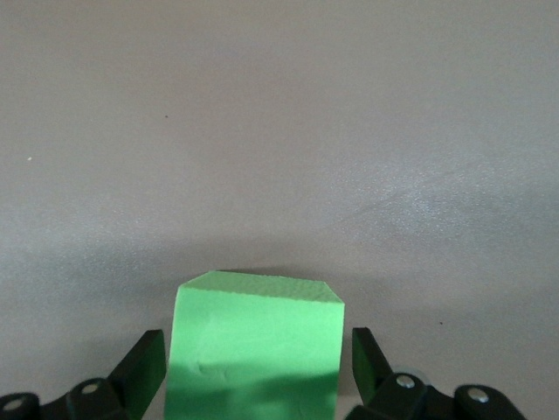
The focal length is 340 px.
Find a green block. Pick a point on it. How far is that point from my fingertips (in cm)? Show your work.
Where the fingertips would meet: at (259, 334), depth ~ 16.4 cm
Green block: at (257, 339), depth ~ 12.0 cm
Forward = object depth - fingertip depth = 12.0 - 16.4 = -4.4 cm
Right of the fingertips ~ 0.2 cm
Down from the fingertips ~ -1.5 cm
Distance = sqrt(forward**2 + right**2 + down**2) = sqrt((-4.4)**2 + 0.2**2 + (-1.5)**2) = 4.7 cm
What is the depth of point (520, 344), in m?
0.173
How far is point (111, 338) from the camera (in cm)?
17.9
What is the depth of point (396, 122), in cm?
18.2
